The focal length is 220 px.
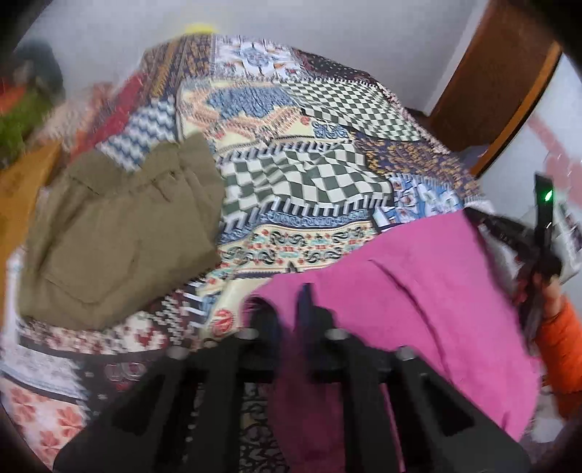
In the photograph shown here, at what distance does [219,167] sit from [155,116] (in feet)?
0.53

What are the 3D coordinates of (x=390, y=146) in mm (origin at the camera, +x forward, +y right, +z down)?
(329, 164, -147)

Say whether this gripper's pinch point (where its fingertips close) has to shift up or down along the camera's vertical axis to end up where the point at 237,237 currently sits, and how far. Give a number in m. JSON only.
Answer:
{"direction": "up", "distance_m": 0.033}

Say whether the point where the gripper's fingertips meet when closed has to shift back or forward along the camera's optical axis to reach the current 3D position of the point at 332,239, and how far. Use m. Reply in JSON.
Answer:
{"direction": "forward", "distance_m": 0.049}

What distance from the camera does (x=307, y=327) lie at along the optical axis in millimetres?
85

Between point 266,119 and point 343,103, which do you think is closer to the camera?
point 266,119

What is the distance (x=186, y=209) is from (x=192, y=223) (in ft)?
0.05

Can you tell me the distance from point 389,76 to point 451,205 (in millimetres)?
1739

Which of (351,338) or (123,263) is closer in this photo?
(351,338)

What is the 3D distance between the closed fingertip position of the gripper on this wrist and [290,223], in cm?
5.9

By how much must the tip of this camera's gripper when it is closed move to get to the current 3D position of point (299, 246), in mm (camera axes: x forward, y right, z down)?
(36, 5, -26)

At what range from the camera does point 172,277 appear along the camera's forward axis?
0.421 feet

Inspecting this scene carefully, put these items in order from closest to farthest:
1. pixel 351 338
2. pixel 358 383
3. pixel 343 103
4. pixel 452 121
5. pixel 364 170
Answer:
pixel 358 383 → pixel 351 338 → pixel 364 170 → pixel 343 103 → pixel 452 121

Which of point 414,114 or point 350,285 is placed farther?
point 414,114

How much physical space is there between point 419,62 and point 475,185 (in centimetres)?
179.7

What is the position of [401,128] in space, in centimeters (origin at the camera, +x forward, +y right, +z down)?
(36.4, 21.4, -20.8)

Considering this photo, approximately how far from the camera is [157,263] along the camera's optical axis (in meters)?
0.13

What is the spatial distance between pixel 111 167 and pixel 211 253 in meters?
0.19

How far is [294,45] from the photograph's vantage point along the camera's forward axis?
1004 millimetres

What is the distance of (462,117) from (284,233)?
2174 millimetres

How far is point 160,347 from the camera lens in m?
0.12

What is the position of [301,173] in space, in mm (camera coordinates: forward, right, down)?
(199, 8, -56)

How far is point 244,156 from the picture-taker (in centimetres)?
22.8

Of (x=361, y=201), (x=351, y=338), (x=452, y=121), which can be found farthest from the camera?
(x=452, y=121)

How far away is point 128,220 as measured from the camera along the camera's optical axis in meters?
0.16

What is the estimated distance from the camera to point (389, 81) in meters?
1.41

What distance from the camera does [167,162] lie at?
0.19 meters
